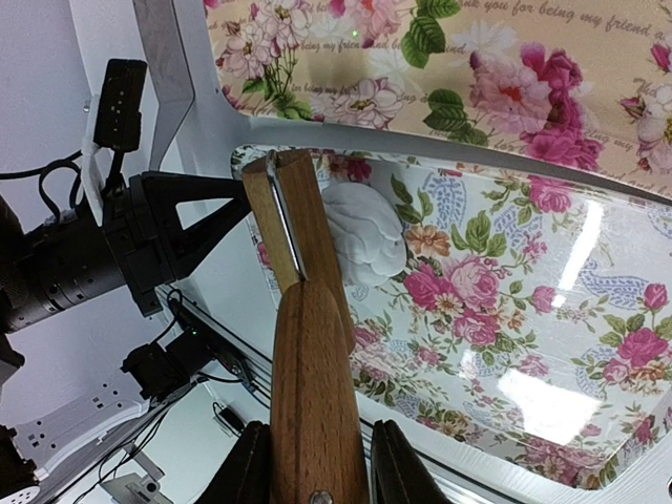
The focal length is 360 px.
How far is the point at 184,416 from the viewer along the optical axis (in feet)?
2.86

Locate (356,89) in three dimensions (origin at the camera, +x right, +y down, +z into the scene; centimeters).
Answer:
(1.3, -7.6, 15.7)

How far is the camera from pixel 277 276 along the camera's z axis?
0.484 ft

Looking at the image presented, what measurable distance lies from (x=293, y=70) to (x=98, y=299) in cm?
59.4

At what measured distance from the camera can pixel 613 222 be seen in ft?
0.36

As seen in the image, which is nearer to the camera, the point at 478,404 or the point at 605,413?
the point at 605,413

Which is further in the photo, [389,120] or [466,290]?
[466,290]

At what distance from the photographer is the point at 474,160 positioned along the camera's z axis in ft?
0.46

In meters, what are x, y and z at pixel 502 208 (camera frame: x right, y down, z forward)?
(0.074, -0.019, 0.141)

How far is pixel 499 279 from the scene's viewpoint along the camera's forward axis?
6.30 inches

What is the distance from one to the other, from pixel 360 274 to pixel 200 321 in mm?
429

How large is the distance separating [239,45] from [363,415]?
0.35m

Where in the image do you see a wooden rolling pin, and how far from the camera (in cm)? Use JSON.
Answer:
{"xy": [310, 347], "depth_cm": 10.7}

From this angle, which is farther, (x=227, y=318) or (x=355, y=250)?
(x=227, y=318)

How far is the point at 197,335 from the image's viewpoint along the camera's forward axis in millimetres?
532

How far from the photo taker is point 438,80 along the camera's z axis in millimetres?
129

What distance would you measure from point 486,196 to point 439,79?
5.3 cm

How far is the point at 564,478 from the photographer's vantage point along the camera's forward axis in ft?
0.60
